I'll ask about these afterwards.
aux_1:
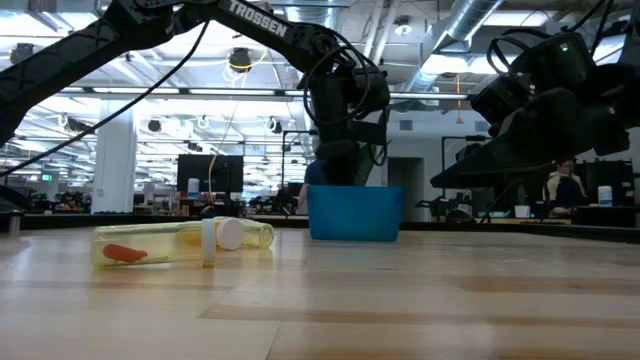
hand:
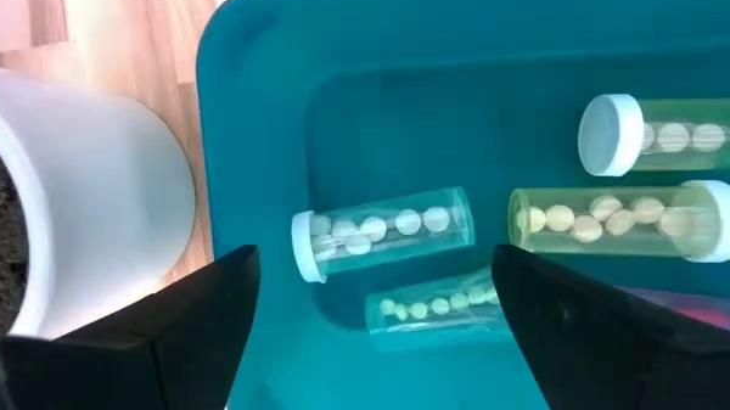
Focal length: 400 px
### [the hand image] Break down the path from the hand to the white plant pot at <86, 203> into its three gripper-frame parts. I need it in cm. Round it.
Left by 9 cm / up by 1 cm / forward by 1 cm.

